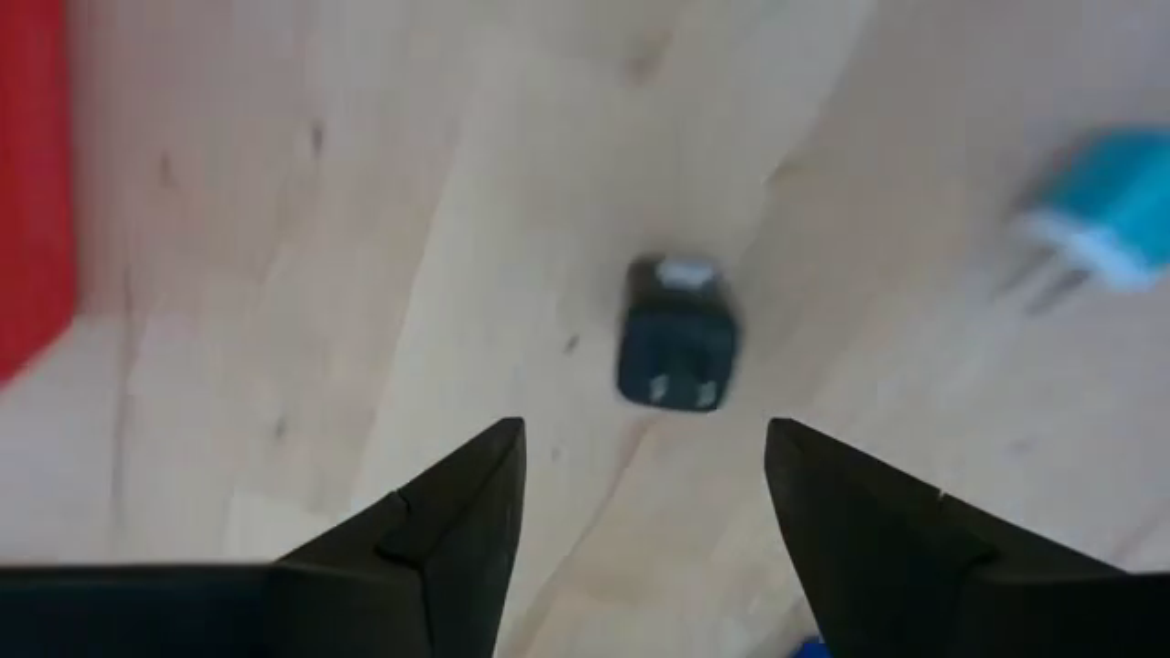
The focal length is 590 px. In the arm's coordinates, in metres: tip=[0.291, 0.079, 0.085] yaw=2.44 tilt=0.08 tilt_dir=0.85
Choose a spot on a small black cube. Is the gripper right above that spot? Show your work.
Small black cube: at (680, 329)
Where the gripper would land: (626, 302)
Error right in the image ≈ 0.015 m
Error up in the image ≈ -0.003 m
Image right, in the arm's axes = (cos(yaw), sin(yaw)) = (cos(2.44), sin(2.44)) = (-0.764, 0.645)
Image up, in the arm's axes = (-sin(yaw), cos(yaw)) = (-0.645, -0.764)
Move = error right × image right + error up × image up = 0.015 × (-0.764, 0.645) + (-0.003) × (-0.645, -0.764) = (-0.010, 0.012) m
Goal = tip + move = (0.291, 0.079) + (-0.010, 0.012) = (0.281, 0.091) m
Length of the move = √((-0.010)² + 0.012²) = 0.016 m
Lined up (within 0.02 m)? 0.016 < 0.02, so yes
